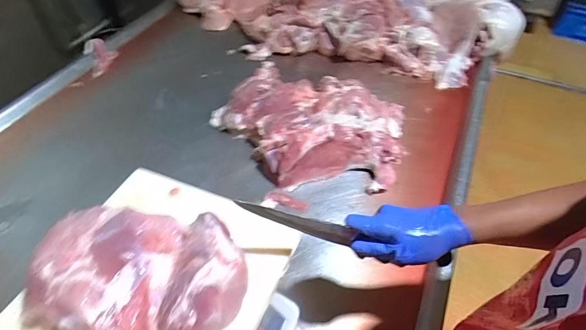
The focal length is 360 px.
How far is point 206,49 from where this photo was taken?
115.2 centimetres

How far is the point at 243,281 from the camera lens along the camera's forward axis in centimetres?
44.0

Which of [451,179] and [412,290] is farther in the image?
[451,179]

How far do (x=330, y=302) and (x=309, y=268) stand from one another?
0.071 meters

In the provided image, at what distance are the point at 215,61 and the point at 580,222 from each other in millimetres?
988

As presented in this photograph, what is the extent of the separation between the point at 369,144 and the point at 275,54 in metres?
0.510

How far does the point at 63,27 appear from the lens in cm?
189.2

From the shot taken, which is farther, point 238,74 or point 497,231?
point 238,74

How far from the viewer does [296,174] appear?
814mm

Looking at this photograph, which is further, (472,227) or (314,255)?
(314,255)

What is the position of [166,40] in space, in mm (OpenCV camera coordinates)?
(-413, -404, 1195)

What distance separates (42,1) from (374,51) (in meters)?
1.644

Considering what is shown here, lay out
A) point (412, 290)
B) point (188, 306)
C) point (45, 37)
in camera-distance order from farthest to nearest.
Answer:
point (45, 37)
point (412, 290)
point (188, 306)

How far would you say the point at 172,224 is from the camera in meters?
0.495

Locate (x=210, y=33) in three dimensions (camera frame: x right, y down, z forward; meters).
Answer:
(-0.276, -0.442, 1.232)

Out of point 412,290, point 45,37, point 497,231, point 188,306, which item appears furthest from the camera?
point 45,37

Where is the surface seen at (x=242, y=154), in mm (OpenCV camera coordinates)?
(-123, -25, 894)

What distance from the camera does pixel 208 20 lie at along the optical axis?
50.04 inches

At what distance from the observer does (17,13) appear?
1733 millimetres

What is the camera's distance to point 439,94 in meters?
1.057

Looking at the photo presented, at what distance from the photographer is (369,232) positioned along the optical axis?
1.482 ft

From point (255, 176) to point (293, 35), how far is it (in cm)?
53.1

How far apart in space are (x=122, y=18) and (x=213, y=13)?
0.979 meters
